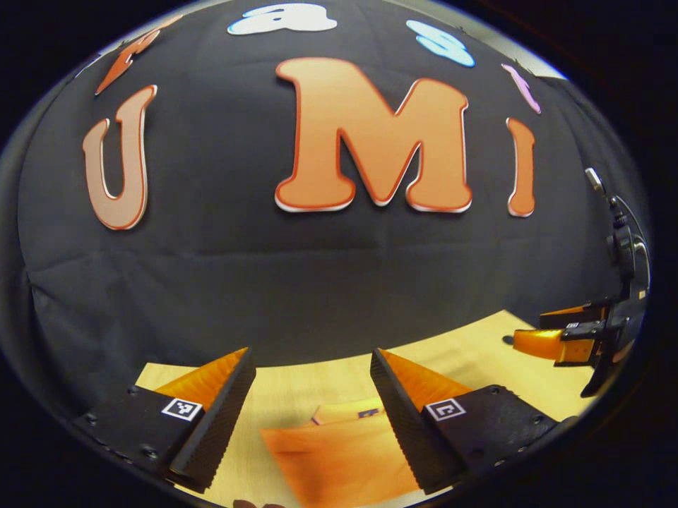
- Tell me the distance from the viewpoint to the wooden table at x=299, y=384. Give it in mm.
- I'd estimate 418 millimeters.
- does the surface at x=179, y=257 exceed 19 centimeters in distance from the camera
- yes
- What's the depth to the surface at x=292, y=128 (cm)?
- 29.2 centimeters, roughly.
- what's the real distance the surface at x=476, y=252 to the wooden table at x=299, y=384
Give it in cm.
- Just about 51.8 centimeters.
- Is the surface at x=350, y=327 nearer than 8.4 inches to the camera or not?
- no
